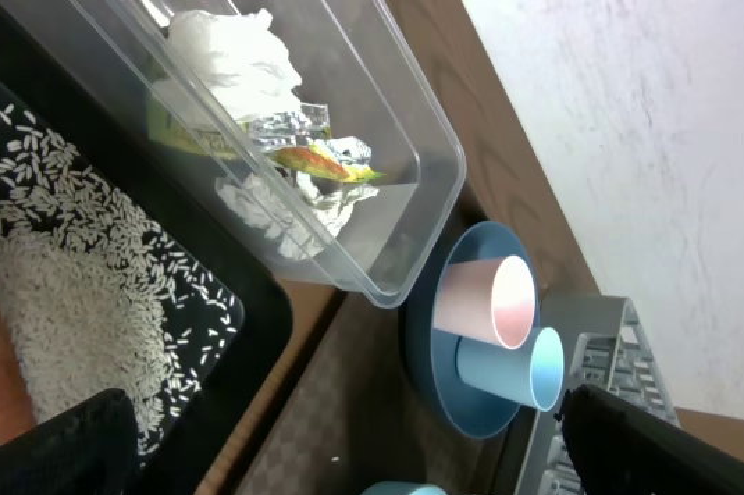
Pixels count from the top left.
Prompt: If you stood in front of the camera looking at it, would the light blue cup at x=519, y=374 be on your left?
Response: Yes.

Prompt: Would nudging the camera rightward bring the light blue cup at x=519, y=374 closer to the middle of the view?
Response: Yes.

